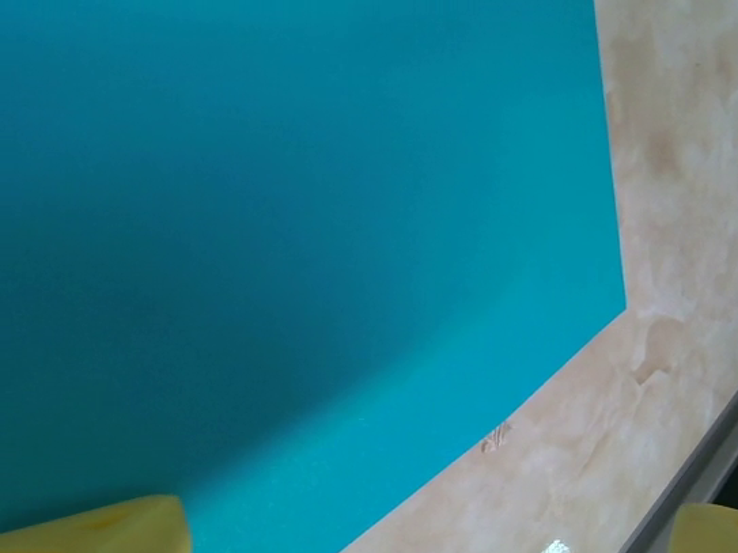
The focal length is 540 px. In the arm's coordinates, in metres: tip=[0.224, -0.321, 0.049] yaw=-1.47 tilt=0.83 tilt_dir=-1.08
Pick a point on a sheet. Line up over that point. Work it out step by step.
Sheet: at (301, 219)
Where the gripper would land: (318, 466)
Error right in the image ≈ -0.003 m
Error up in the image ≈ 0.054 m
Image right, in the arm's axes = (cos(yaw), sin(yaw)) = (cos(-1.47), sin(-1.47)) = (0.101, -0.995)
Image up, in the arm's axes = (-sin(yaw), cos(yaw)) = (0.995, 0.101)
Move = error right × image right + error up × image up = -0.003 × (0.101, -0.995) + 0.054 × (0.995, 0.101) = (0.053, 0.008) m
New position = tip + move = (0.224, -0.321) + (0.053, 0.008) = (0.277, -0.313) m
Distance to move = √(0.053² + 0.008²) = 0.054 m
Lined up already (within 0.02 m)? 0.054 ≥ 0.02, so no
